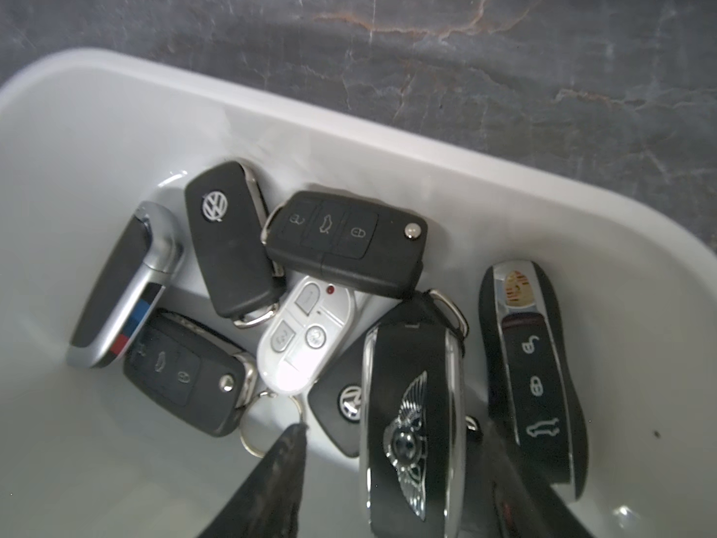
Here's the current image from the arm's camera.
- vertical offset of the badge-up car key at x=142, y=265 from the tool axis in the tool frame (cm)? Format: JSON Positive means up.
- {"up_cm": 1.6}
- gripper has to go right for the buttons-up car key at x=534, y=400? Format: JSON
- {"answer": true}
- How far forward is the badge-up car key at x=142, y=265, measured from the fingertips along where the gripper points (cm)? Format: JSON
- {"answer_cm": 6.0}
